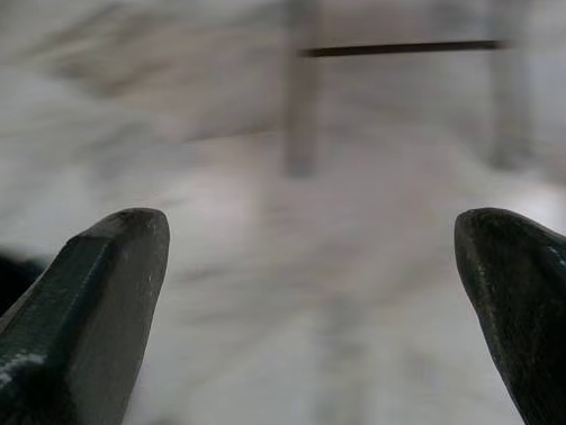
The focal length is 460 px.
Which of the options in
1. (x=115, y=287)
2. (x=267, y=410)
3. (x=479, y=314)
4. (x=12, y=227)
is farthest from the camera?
(x=12, y=227)

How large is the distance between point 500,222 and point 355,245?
0.760m

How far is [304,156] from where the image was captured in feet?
3.033

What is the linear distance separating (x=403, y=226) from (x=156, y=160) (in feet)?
1.674

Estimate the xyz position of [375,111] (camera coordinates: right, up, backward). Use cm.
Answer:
(19.3, 21.0, -95.9)

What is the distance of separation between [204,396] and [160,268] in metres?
0.750

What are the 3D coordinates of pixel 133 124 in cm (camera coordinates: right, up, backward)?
(-33.0, 19.3, -100.5)

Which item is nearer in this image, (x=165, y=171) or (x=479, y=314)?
(x=479, y=314)

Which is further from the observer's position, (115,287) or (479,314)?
(479,314)

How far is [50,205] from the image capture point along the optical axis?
0.918m

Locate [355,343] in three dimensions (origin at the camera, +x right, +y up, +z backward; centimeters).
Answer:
(12.0, -22.0, -77.9)

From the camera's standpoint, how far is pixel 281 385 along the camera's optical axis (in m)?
0.772

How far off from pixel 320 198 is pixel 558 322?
32.19 inches

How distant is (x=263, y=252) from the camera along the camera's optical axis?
2.788 ft

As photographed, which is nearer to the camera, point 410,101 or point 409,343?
point 409,343

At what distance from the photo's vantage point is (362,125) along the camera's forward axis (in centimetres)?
94.6

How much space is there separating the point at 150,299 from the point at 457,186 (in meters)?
0.856

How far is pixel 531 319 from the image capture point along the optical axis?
0.237 feet

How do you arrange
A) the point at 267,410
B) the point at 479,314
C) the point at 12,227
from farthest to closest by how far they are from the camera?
the point at 12,227 → the point at 267,410 → the point at 479,314

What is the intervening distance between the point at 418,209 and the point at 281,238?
25.8 cm

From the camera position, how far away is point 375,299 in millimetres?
802

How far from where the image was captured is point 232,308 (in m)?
0.820

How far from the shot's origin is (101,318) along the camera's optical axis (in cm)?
6.4
